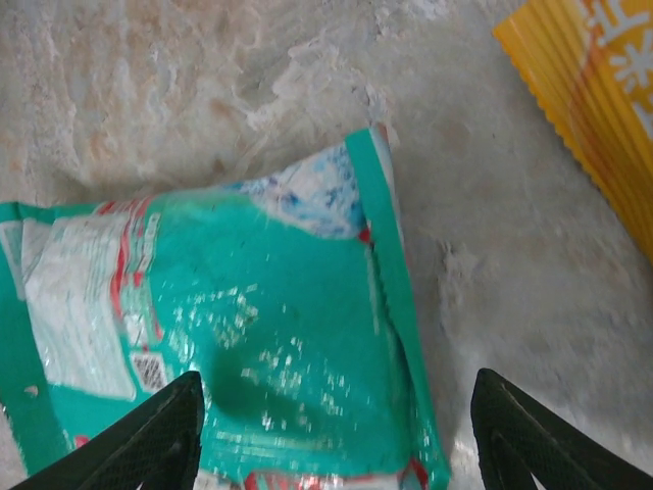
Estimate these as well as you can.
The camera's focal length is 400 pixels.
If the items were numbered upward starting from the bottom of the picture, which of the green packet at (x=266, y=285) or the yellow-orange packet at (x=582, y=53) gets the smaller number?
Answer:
the green packet
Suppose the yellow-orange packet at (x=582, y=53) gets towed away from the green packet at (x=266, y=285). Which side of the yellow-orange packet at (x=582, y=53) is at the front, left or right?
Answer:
right
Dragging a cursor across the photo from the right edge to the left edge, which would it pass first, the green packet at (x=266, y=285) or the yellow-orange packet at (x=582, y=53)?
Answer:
the yellow-orange packet
